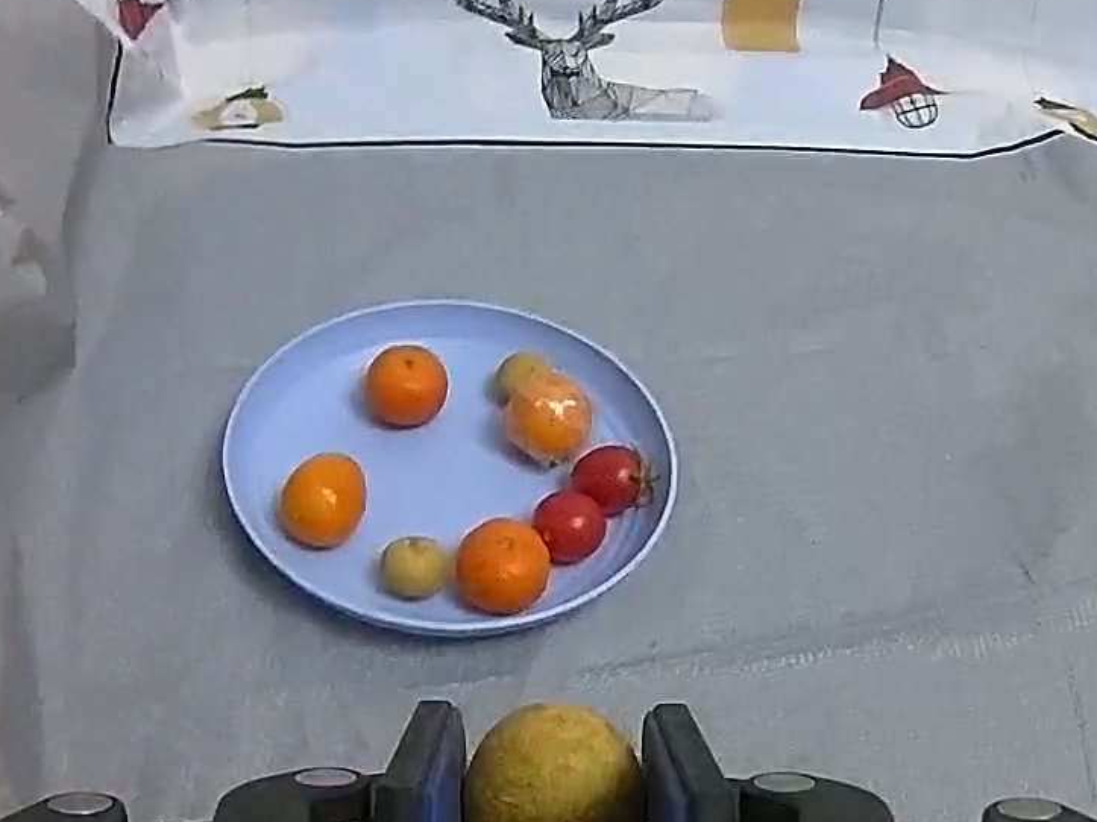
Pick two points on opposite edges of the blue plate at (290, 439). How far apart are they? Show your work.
True span ≈ 19.0 cm
Opposite edges: (222, 469), (680, 469)
Span in the image = 680 - 222 = 458 px
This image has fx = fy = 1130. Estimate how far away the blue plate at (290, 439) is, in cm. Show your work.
Depth = focal length * true span / span in the image = 1130 * 19.0 / 458 = 46.9 cm
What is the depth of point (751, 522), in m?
0.484
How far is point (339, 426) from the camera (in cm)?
48.9
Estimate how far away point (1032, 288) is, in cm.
62.3
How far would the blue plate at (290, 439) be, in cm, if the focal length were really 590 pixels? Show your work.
Depth = focal length * true span / span in the image = 590 * 19.0 / 458 = 24.5 cm
